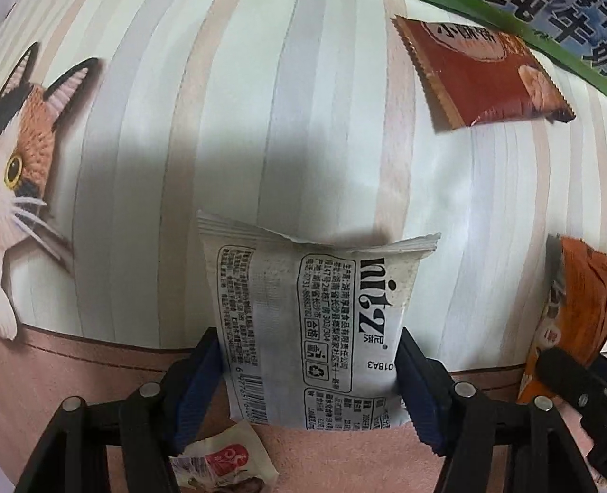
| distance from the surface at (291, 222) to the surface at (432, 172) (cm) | 7.2 |
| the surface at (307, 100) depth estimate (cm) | 12.2 |
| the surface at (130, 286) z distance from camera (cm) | 12.4 |
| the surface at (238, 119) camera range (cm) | 12.1 |
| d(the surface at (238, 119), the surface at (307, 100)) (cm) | 3.3 |
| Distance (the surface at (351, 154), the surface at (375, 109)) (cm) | 2.6 |
